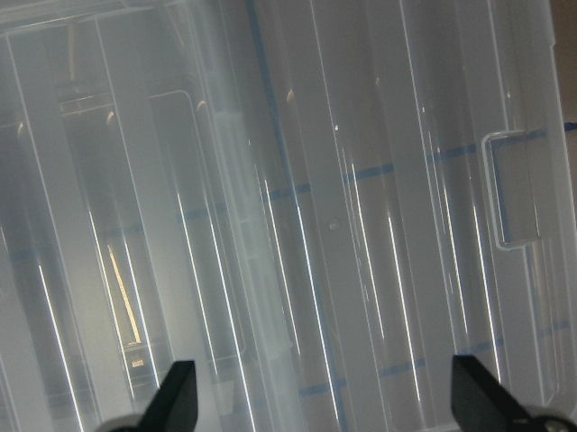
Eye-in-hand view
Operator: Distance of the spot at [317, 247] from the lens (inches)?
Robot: 19.1 inches
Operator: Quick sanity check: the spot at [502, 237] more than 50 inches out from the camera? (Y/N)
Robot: N
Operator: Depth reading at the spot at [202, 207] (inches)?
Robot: 18.5 inches
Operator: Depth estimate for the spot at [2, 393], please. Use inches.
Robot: 18.6 inches
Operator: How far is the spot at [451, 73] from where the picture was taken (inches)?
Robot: 18.9 inches
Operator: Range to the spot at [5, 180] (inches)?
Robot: 17.7 inches
